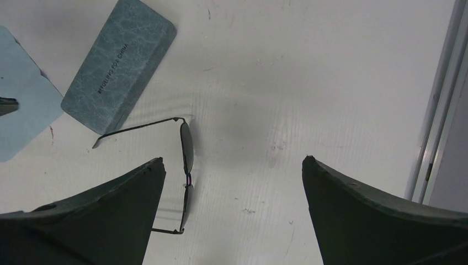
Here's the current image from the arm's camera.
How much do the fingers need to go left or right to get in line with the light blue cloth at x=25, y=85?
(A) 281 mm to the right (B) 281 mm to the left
(B)
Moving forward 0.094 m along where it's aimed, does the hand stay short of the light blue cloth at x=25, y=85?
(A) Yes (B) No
(A)
